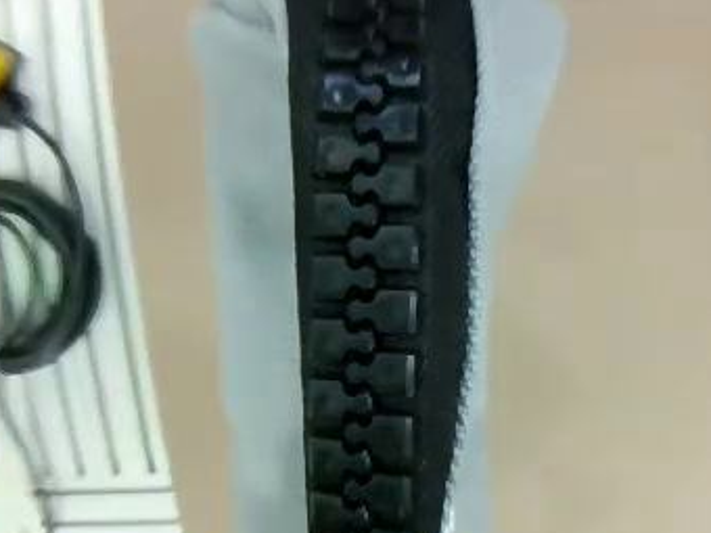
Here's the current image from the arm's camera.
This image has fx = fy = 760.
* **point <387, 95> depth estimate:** 9 centimeters
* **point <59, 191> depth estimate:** 52 centimeters
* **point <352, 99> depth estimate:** 9 centimeters
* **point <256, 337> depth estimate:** 13 centimeters
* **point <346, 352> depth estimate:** 9 centimeters
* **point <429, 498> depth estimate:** 10 centimeters
